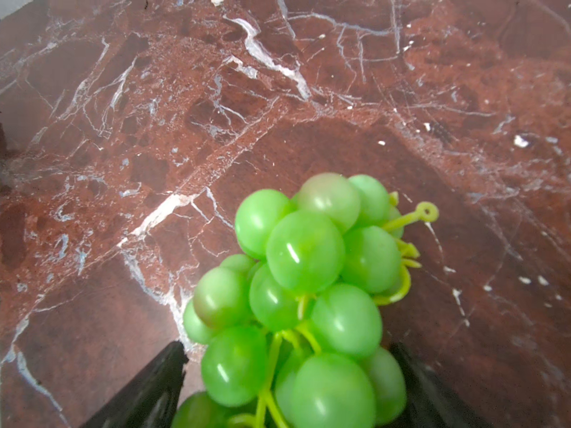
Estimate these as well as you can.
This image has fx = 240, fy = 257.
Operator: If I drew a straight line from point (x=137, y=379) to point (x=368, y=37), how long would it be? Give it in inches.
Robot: 8 in
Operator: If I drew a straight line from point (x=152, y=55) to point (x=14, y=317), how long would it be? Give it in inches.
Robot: 8 in
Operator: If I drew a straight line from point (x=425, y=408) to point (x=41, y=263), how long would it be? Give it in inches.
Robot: 8 in
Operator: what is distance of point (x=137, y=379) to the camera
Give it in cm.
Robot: 7 cm
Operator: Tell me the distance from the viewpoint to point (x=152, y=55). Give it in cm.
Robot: 21 cm
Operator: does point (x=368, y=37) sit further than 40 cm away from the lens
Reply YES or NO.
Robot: NO
